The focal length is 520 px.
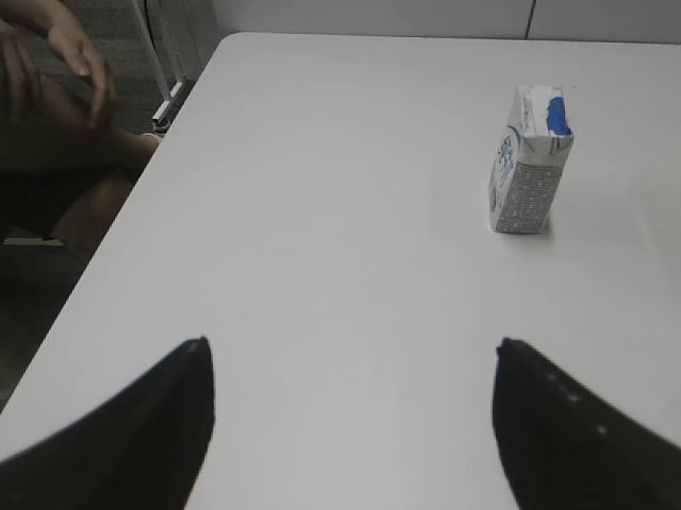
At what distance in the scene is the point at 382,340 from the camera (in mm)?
384

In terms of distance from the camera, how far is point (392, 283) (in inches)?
16.50

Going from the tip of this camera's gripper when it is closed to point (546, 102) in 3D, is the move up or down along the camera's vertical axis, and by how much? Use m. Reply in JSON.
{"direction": "up", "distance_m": 0.135}

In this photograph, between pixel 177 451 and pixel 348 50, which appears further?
pixel 348 50

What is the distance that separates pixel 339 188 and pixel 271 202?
0.066 metres

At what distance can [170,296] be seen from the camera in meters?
0.418

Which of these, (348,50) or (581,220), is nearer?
(581,220)

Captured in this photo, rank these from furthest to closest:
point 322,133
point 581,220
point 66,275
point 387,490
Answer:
point 66,275
point 322,133
point 581,220
point 387,490

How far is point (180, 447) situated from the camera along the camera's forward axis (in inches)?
3.93

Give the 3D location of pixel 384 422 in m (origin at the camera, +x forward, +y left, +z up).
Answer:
(0.343, -0.027, -0.119)

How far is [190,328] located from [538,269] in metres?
0.278

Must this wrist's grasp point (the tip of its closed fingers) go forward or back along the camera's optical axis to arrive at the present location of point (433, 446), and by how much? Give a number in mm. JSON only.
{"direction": "forward", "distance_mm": 211}

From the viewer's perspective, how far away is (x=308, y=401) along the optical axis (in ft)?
1.163

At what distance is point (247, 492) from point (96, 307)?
0.637 feet

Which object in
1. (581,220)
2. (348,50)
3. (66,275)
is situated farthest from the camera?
(66,275)

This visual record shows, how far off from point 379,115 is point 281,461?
1.234ft

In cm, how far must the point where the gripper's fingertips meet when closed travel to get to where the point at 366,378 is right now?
25.2

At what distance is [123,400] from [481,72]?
60.9 centimetres

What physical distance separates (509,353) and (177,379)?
0.217 feet

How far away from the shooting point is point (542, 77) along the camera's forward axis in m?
0.608

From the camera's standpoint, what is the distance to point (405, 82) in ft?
2.012

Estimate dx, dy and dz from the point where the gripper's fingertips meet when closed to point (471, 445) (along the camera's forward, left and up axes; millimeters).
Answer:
(211, -79, -97)

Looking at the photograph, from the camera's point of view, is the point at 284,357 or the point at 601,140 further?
the point at 601,140

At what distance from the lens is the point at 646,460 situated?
72 mm

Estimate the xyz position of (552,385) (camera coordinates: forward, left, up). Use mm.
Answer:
(94, -37, -26)

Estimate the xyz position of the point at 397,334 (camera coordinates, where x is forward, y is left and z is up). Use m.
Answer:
(0.387, -0.040, -0.070)

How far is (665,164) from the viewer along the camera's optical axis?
0.501 meters
